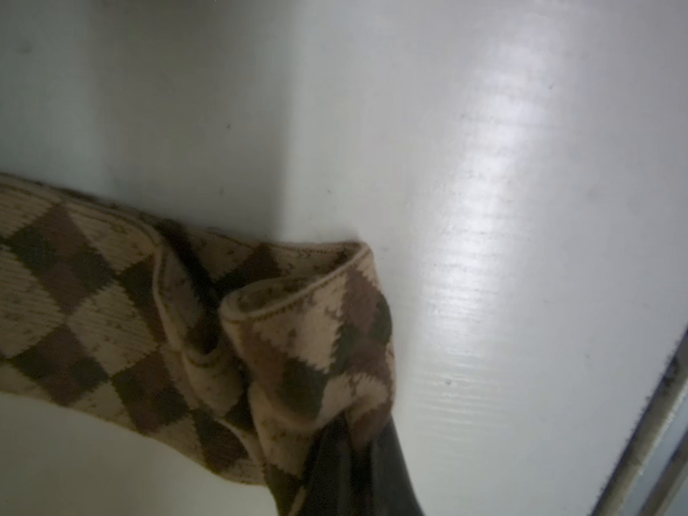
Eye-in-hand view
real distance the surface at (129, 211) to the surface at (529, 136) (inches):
5.0
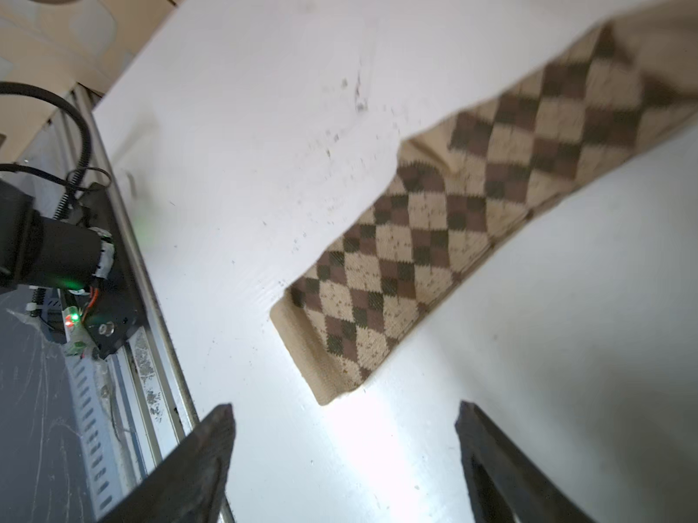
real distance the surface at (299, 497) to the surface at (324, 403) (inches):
2.5
